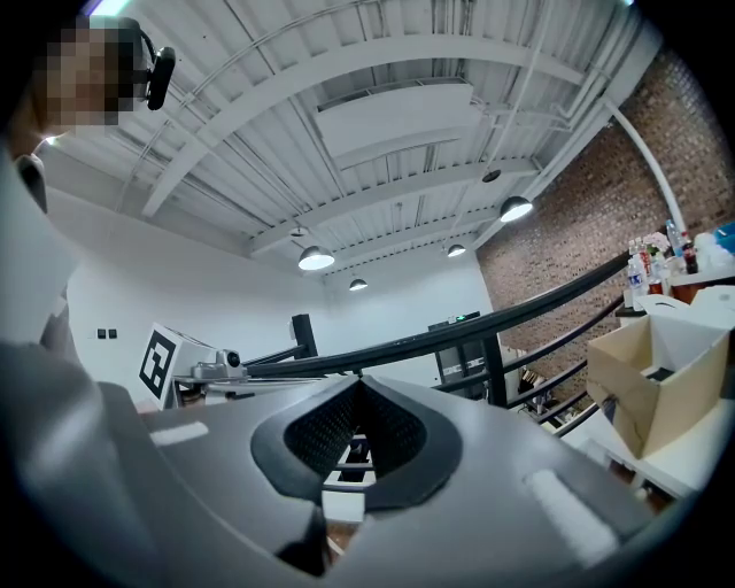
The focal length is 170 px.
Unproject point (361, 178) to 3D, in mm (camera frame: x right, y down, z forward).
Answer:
(-18, -1608, 2294)

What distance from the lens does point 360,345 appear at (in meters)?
5.791

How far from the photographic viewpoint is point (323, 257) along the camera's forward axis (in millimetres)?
2301

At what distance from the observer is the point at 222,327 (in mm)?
2077

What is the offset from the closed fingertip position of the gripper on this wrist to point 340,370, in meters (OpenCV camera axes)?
(-0.084, 0.288, 0.573)

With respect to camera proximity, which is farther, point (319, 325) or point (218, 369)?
point (319, 325)

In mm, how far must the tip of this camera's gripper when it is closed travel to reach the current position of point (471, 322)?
659

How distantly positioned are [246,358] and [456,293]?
19.477ft

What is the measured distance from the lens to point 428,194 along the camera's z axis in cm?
297.9

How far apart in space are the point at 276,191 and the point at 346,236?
2.032m

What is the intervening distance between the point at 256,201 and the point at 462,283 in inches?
235.48

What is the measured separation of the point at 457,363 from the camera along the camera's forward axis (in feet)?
17.893

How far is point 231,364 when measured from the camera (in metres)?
0.151

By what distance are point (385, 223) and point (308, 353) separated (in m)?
3.150

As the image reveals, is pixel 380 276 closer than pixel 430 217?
No

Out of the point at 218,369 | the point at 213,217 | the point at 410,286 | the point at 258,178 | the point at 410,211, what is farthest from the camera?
the point at 410,286

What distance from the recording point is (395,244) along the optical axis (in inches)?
169.89

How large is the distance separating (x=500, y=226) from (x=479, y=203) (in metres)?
0.922

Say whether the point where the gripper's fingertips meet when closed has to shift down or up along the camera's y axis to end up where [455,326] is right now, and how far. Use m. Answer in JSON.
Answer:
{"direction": "down", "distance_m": 0.095}

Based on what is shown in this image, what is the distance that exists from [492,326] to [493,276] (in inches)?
220.20

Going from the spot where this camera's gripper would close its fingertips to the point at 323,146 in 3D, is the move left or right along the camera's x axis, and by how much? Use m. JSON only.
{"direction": "left", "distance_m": 0.437}

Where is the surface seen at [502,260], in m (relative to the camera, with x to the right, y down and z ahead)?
(3.961, -0.803, 4.110)

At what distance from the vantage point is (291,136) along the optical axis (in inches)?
54.89

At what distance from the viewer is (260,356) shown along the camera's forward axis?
2628 mm

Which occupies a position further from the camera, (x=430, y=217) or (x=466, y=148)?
(x=430, y=217)

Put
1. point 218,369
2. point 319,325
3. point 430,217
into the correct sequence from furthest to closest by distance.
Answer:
point 319,325 > point 430,217 > point 218,369

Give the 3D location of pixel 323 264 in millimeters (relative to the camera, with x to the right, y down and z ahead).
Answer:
(-593, -360, 2580)
